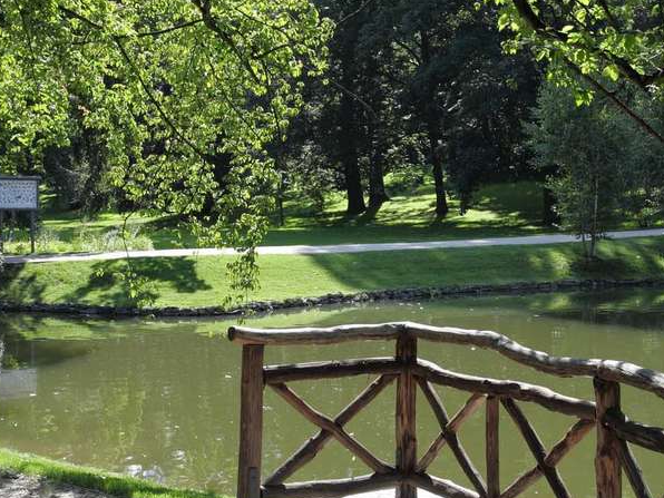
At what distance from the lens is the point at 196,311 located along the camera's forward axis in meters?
23.6

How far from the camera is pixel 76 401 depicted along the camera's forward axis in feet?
49.0

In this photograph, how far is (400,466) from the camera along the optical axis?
307 inches

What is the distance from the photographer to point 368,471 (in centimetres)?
1117

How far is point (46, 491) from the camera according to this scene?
824 centimetres

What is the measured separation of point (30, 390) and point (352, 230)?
24899 mm

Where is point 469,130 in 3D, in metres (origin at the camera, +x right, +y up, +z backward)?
(5.30, 4.58, -41.35)

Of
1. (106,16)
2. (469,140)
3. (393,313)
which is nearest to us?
(106,16)

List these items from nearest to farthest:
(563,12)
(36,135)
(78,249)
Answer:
(563,12), (36,135), (78,249)

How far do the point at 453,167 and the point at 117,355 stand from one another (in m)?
25.2

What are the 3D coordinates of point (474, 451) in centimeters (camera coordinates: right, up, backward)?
(155, -222, -1180)

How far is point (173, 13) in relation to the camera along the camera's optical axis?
1131cm

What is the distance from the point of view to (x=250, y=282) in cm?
1198

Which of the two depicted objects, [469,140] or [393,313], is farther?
[469,140]

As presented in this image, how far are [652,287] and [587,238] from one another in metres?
4.40

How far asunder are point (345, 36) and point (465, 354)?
2521 cm

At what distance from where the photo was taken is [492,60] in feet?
129

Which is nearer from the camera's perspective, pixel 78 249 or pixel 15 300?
pixel 15 300

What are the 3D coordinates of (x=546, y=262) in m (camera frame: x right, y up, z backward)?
(5.92, -0.36, -29.79)

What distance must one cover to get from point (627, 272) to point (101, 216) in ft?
69.4

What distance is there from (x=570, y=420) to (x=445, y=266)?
1479 centimetres

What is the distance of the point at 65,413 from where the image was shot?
14.2 meters
